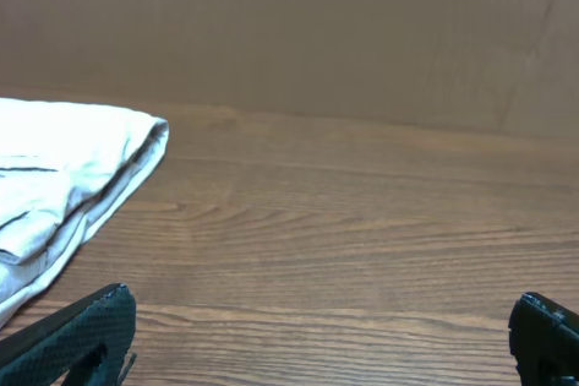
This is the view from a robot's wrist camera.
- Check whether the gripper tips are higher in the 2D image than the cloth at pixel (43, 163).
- no
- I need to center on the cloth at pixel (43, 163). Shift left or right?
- left
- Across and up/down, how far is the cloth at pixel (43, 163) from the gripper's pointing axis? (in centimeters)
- 23.5 cm to the left / 7.0 cm down
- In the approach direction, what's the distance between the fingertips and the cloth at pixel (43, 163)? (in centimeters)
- 22.4 cm
